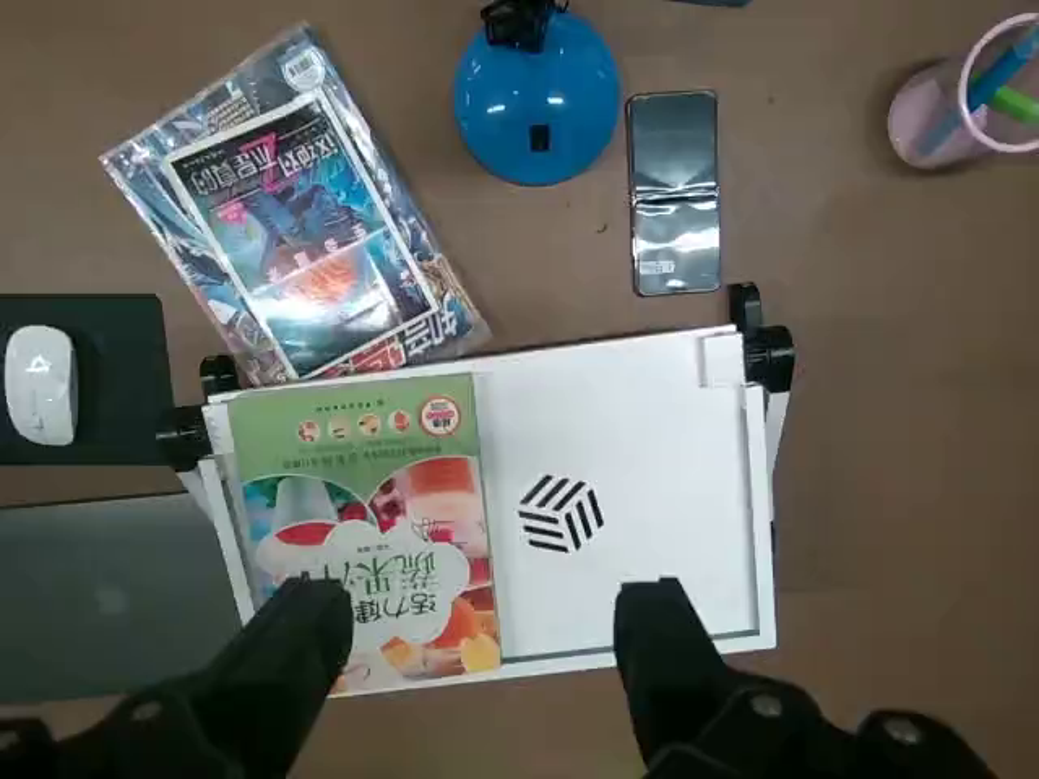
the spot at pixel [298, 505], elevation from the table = 0.13 metres
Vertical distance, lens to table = 0.57 metres
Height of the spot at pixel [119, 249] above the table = 0.00 metres
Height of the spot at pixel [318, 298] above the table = 0.03 metres
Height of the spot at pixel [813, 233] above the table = 0.00 metres
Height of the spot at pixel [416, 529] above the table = 0.13 metres
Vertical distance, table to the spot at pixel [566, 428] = 0.11 metres
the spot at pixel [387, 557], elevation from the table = 0.13 metres
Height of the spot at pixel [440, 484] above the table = 0.13 metres
